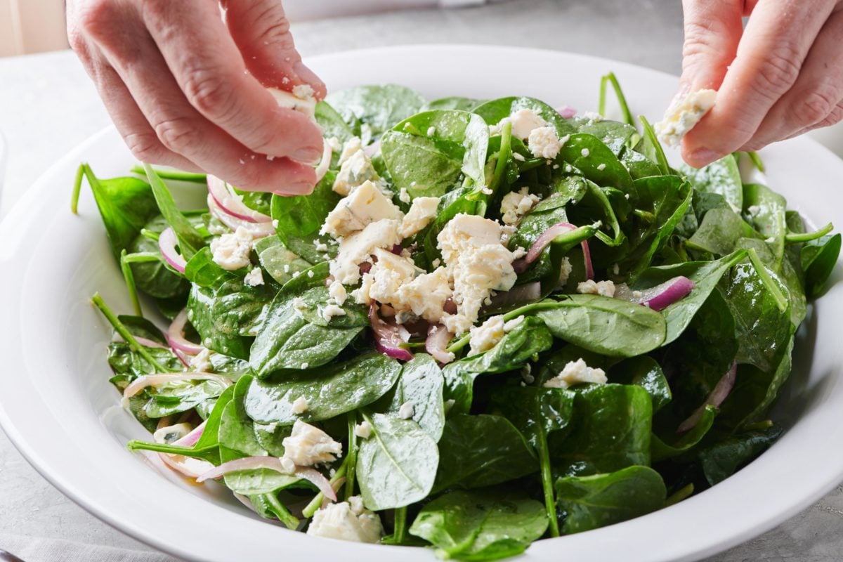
how long is the baby spinach leaf located at (323,390)
Give it in centimeters. Number only.
Answer:
6.0
Depth to the spinach stem located at (548,485), please. Give it in centimeters. Number only.
Answer:
45.4
How big is the red onion slice located at (274,467) along its longest side (centimeters)? Number only.
Answer:
4.8
How long is the crumbled blue cheese located at (360,211), as best you can tell (centimeters)? Number only.
Answer:
2.9
